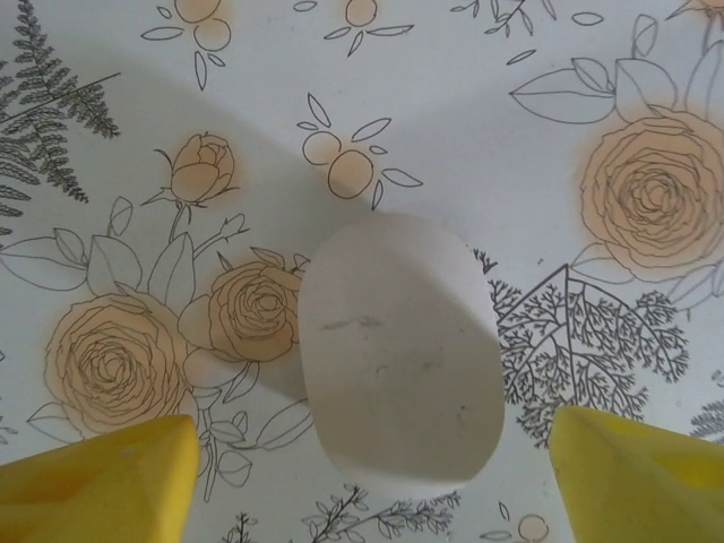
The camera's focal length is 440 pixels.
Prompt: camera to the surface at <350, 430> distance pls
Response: 0.089 m

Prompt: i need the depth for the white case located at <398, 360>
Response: 0.086 m

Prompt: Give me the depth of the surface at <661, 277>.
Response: 0.110 m

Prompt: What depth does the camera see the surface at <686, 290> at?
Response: 0.110 m

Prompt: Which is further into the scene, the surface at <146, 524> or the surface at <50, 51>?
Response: The surface at <50, 51>

